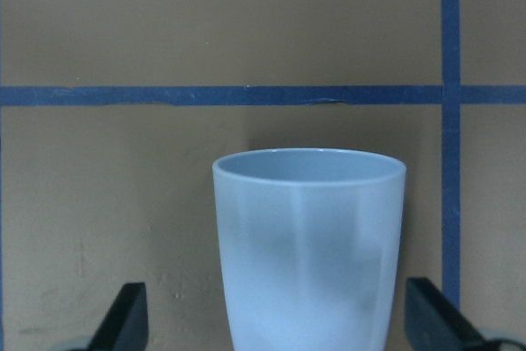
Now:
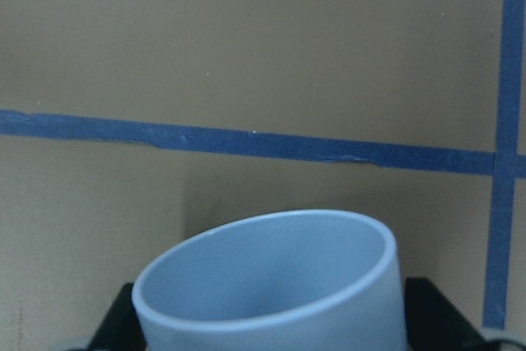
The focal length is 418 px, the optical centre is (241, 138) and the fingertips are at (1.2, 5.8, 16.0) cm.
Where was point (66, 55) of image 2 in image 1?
[95, 39]
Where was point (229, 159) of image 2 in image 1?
[231, 109]
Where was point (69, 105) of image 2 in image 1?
[102, 78]
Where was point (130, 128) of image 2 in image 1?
[151, 91]
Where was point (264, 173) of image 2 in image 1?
[259, 117]
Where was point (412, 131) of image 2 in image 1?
[373, 74]
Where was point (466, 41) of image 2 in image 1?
out of view
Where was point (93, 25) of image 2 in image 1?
[112, 14]
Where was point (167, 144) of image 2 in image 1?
[181, 102]
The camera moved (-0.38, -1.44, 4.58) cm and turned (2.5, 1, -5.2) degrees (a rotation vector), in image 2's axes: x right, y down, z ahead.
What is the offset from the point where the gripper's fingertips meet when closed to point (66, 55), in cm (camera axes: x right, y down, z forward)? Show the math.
Match in image 1: (95, 39)
Lens distortion: small
Corrected for the turn = (95, 39) rotated by (-2.5, -1, 5.2) degrees = (97, 44)
Disparity in x = 97 - 66 = 31 px
Pixels from centre = 97 - 241 = -144 px
Depth = (focal length * move right - pixels from centre * move ahead) / disparity = (418 * (-0.38) - (-144) * 4.58) / 31 = (-158.84 - (-659.52)) / 31 = 500.68 / 31 = 16.2 cm
Right of the camera = (x - centre x) * depth / focal length = (66 - 241) * 16.2 / 418 = -6.8 cm
Down from the camera = (y - centre y) * depth / focal length = (55 - 138) * 16.2 / 418 = -3.2 cm
Offset = (right, down, depth) - fingertips = (-6.8, -3.2, 16.2) - (1.2, 5.8, 16.0) = (-8.0, -9.0, 0.2) cm
Would closing now pinch that exact spot? no
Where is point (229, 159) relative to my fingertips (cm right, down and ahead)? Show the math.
Match in image 1: (231, 109)
Lens distortion: small
Corrected for the turn = (231, 109) rotated by (-2.5, -1, 5.2) degrees = (226, 126)
Disparity in y = 126 - 159 = -33 px
Pixels from centre = 126 - 138 = -12 px
Depth = (focal length * move down - pixels from centre * move ahead) / disparity = (418 * (-1.44) - (-12) * 4.58) / (-33) = (-601.92 - (-54.96)) / (-33) = -546.96 / (-33) = 16.6 cm
Right of the camera = (x - centre x) * depth / focal length = (229 - 241) * 16.6 / 418 = -0.5 cm
Down from the camera = (y - centre y) * depth / focal length = (159 - 138) * 16.6 / 418 = 0.8 cm
Offset = (right, down, depth) - fingertips = (-0.5, 0.8, 16.6) - (1.2, 5.8, 16.0) = (-1.7, -5.0, 0.6) cm
Would closing now pinch that exact spot? no
